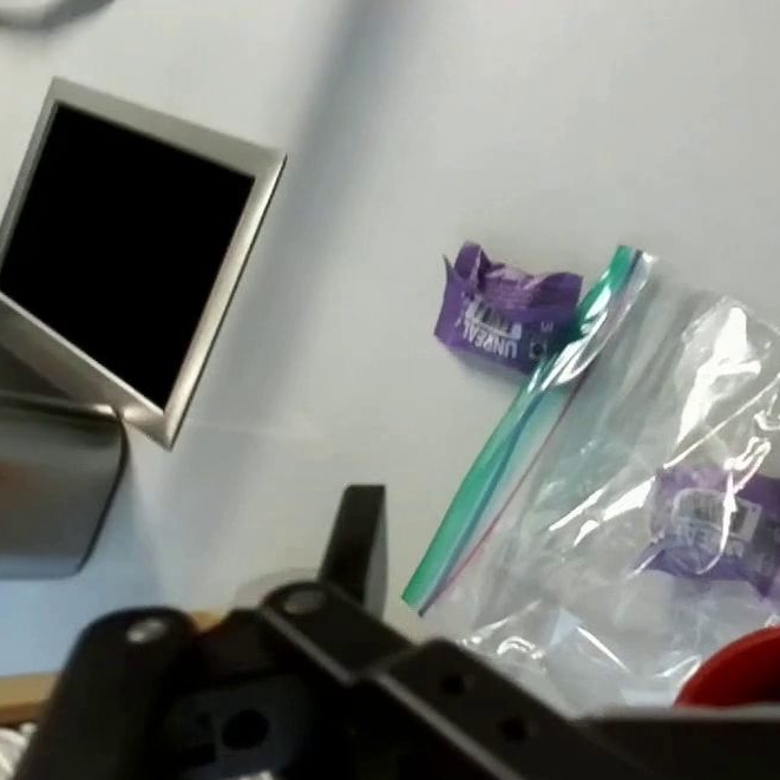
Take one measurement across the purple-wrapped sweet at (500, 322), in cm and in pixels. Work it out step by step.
Real size ≈ 4.1 cm
Edges: (489, 358), (517, 269)
Apparent size = √((517 − 489)² + (358 − 269)²) = 93 px
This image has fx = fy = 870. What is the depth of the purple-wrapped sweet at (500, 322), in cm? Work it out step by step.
Depth = focal length × real size / apparent size = 870 × 4.1 / 93 = 38.4 cm
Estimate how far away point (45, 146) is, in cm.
65.1
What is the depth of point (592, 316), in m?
0.357
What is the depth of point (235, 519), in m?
0.478
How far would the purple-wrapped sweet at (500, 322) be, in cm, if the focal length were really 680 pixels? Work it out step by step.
Depth = focal length × real size / apparent size = 680 × 4.1 / 93 = 30.0 cm
